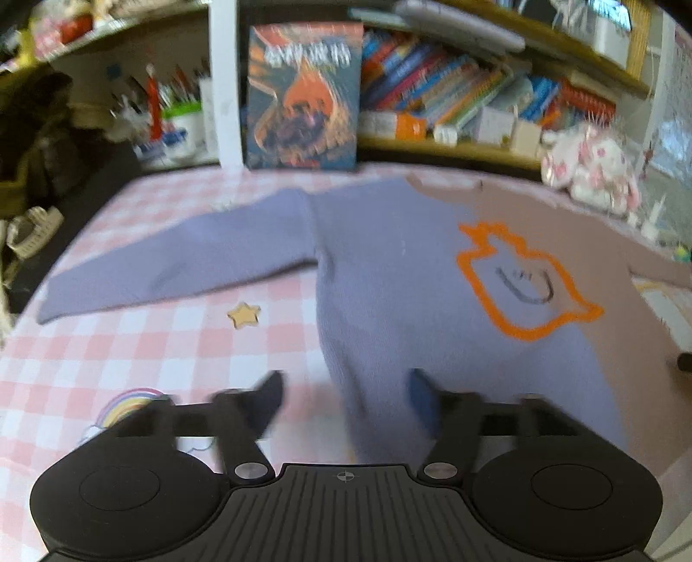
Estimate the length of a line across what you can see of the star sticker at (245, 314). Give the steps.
Real span ≈ 2.5 cm
Edges: (229, 318), (260, 311)
Span in pixels = √((260 − 229)² + (318 − 311)²) = 32 px
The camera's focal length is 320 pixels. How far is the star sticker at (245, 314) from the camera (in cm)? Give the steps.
Depth = focal length × real span ÷ span in pixels = 320 × 2.5 ÷ 32 = 25.0 cm
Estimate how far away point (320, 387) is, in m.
0.197
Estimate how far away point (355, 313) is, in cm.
23.7
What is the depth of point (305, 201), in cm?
33.7
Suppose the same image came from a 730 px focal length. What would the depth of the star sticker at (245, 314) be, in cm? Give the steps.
Depth = focal length × real span ÷ span in pixels = 730 × 2.5 ÷ 32 = 57.0 cm
